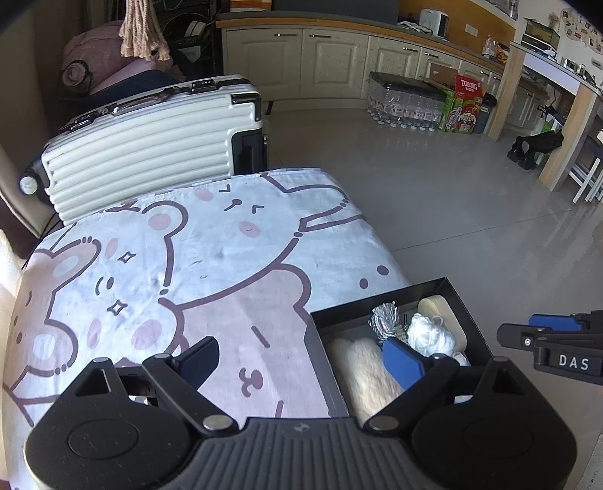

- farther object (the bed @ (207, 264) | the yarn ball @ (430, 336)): bed
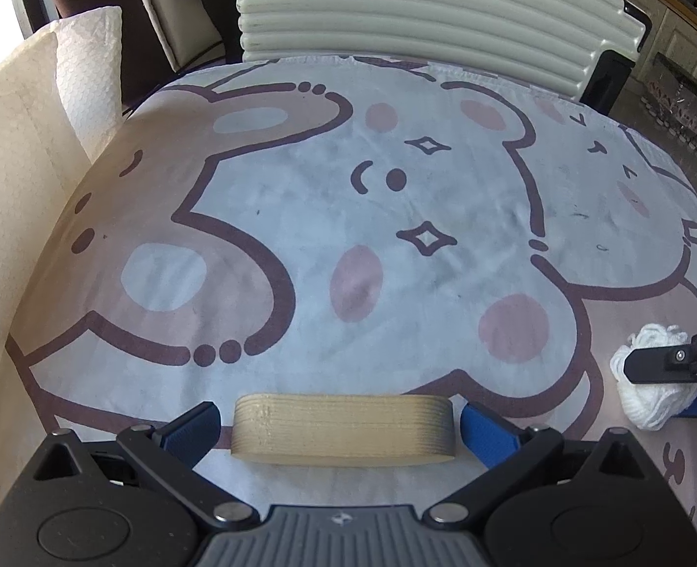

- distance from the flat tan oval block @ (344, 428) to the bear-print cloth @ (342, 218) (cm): 14.0
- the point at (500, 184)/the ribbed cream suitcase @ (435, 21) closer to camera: point at (500, 184)
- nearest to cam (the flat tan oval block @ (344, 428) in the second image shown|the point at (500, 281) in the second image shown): flat tan oval block @ (344, 428) in the second image shown
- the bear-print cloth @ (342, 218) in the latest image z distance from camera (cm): 22.7
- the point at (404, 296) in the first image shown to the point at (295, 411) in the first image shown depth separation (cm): 4.8
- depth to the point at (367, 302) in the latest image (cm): 19.5
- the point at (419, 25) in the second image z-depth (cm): 31.6
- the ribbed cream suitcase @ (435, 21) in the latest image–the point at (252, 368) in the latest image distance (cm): 37.9
